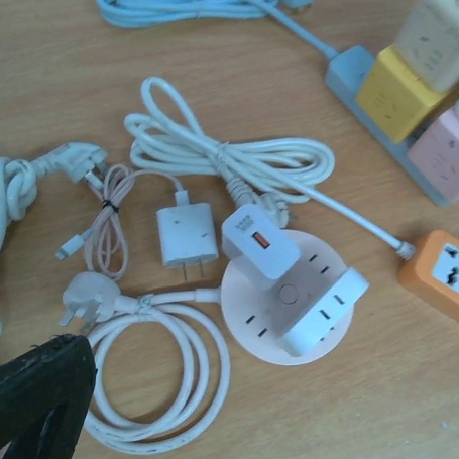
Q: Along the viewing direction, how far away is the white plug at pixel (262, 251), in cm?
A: The white plug at pixel (262, 251) sits about 24.8 centimeters away.
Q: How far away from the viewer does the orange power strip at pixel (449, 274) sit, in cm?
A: Estimated at 31.2 centimeters.
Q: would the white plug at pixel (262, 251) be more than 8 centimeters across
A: No
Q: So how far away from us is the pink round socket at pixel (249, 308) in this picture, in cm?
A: About 28.5 centimeters from the camera.
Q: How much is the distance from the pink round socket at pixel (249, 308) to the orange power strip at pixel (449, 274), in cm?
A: About 16.0 centimeters apart.
